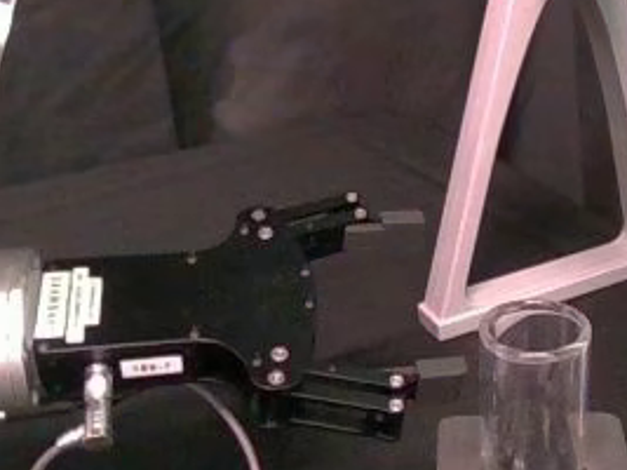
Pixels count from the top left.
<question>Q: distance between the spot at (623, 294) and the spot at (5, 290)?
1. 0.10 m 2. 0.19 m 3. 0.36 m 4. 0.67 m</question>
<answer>3.</answer>
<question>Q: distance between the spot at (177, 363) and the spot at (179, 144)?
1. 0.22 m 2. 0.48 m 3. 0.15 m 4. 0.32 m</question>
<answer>2.</answer>
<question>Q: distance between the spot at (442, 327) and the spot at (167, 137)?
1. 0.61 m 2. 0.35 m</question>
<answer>2.</answer>
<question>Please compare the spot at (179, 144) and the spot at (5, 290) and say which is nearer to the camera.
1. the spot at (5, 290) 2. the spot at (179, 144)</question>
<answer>1.</answer>
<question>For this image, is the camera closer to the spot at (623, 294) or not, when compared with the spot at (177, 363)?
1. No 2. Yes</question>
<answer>1.</answer>
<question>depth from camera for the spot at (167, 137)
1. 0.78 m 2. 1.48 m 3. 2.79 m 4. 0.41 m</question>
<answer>1.</answer>
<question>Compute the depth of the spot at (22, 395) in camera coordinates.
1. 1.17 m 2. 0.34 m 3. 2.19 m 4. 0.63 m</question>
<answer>2.</answer>
